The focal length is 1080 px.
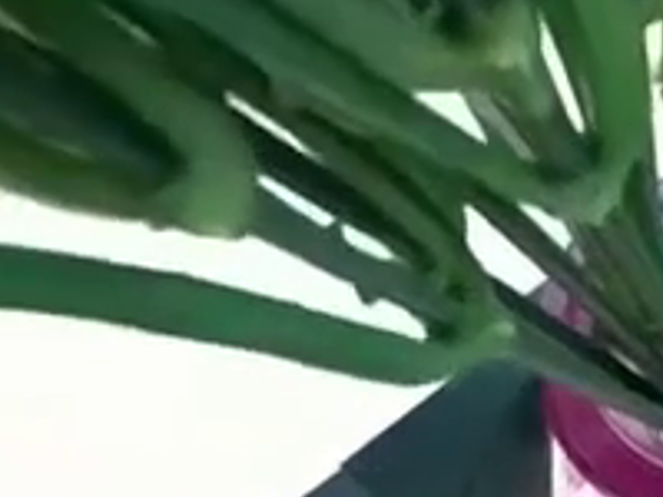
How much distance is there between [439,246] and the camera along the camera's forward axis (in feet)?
0.249

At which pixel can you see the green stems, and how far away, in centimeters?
(621, 94), 7.2 centimeters

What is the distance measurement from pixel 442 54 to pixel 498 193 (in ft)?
0.043

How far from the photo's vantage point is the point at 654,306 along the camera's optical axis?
8.2 centimetres

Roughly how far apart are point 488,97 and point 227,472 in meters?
0.181

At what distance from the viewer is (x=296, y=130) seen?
0.071 m

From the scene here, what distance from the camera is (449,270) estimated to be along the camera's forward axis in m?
0.077

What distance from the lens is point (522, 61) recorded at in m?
0.069

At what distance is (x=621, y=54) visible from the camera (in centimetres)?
7.1

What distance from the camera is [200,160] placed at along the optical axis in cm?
6.6

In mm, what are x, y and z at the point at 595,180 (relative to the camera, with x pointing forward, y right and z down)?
(75, 18, -5)

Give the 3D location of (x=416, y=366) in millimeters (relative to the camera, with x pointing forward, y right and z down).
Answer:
(76, 6, 8)

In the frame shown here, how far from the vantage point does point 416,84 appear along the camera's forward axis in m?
0.068

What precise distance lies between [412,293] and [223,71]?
0.068 ft

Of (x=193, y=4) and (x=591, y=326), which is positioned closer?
(x=193, y=4)
